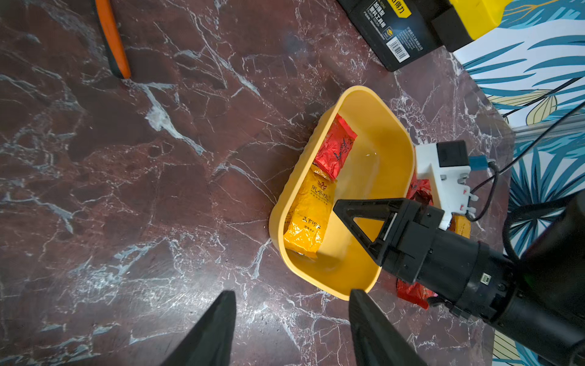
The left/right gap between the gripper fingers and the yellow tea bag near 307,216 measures 2.0 cm to the right.
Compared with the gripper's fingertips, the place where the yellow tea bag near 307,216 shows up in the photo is higher.
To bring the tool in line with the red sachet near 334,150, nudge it right.
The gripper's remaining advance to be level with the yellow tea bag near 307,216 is 14.5 cm.
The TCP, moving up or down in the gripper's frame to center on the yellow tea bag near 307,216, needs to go 6.1 cm down.
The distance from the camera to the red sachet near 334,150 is 28.4 cm.
